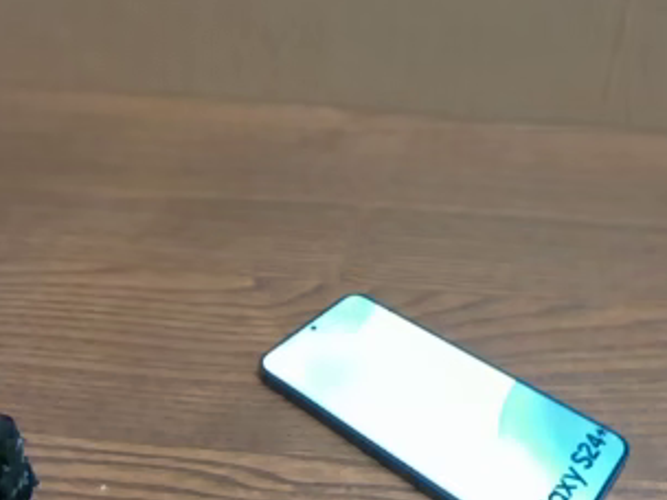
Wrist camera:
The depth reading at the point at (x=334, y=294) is 397 mm.
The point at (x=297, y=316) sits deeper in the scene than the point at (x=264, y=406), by 53 mm.
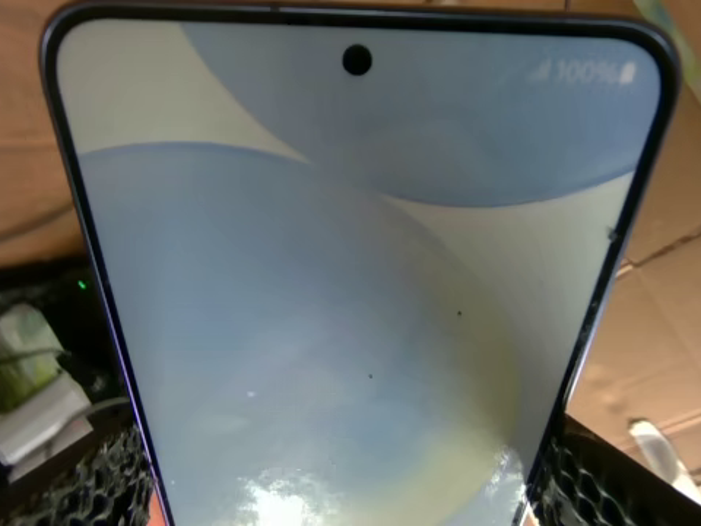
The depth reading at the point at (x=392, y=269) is 70 mm.
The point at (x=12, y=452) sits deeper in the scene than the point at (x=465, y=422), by 494 mm.
